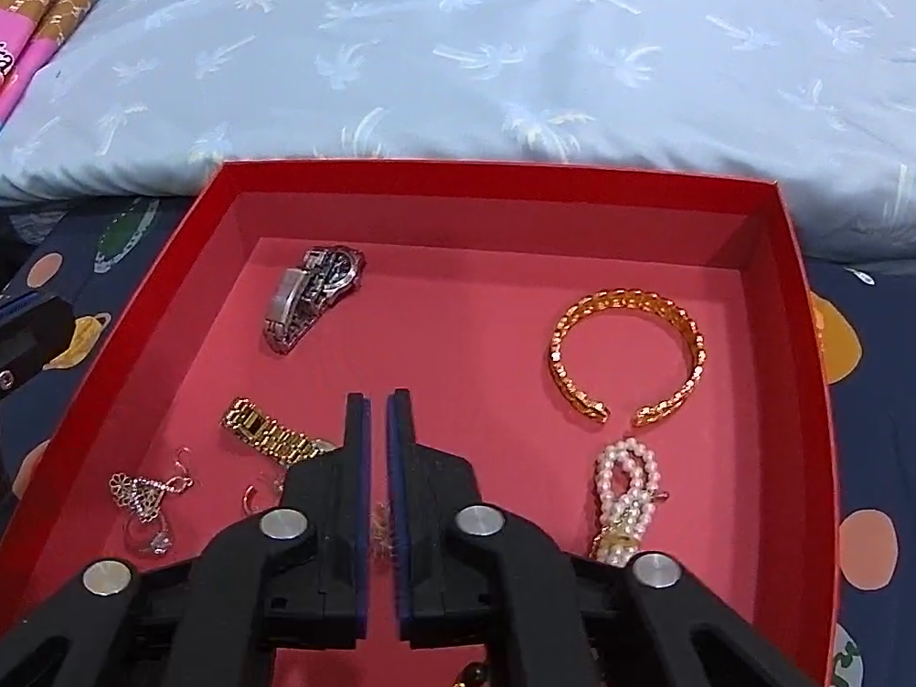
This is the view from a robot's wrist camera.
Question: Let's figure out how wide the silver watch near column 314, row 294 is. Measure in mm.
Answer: 24 mm.

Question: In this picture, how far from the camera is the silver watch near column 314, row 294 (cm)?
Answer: 23.8 cm.

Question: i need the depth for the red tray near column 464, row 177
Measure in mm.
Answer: 219 mm.

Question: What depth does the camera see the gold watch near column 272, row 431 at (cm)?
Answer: 20.5 cm.

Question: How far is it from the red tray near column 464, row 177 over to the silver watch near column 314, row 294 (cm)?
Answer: 7.9 cm.

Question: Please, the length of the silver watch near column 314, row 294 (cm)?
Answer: 5.4 cm.

